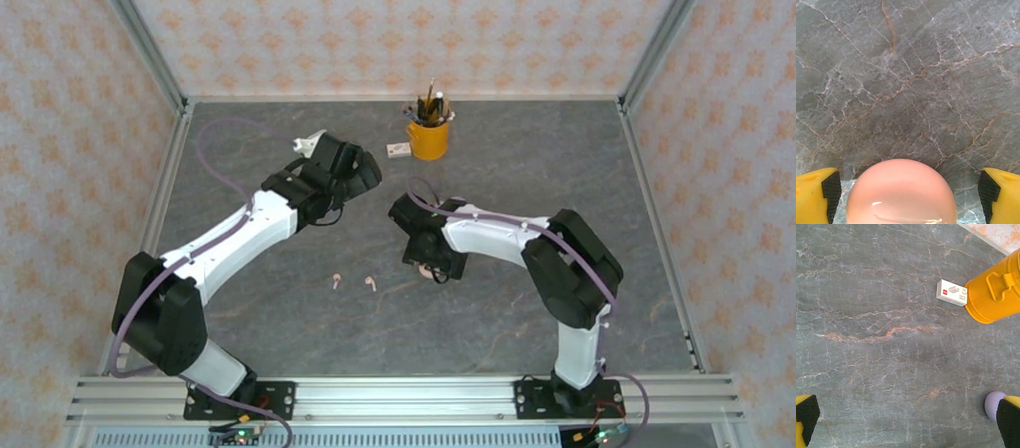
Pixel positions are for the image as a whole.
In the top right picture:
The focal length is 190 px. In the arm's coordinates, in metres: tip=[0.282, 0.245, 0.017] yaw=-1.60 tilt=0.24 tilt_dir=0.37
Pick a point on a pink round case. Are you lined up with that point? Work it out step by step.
Pink round case: pixel (901, 196)
Going straight down, the gripper lands at: (909, 176)
Gap right in the image ~ -0.001 m
Gap up in the image ~ 0.004 m
Image right, in the arm's axes = (cos(yaw), sin(yaw)) = (cos(-1.60), sin(-1.60)) = (-0.029, -1.000)
Image up, in the arm's axes = (-sin(yaw), cos(yaw)) = (1.000, -0.029)
Move = gap right * image right + gap up * image up = -0.001 * (-0.029, -1.000) + 0.004 * (1.000, -0.029) = (0.004, 0.001) m
Target = tip + move = (0.282, 0.245) + (0.004, 0.001) = (0.286, 0.246) m
Length of the move = sqrt(0.004**2 + 0.001**2) = 0.004 m
Lined up (within 0.02 m)? 0.004 < 0.02, so yes
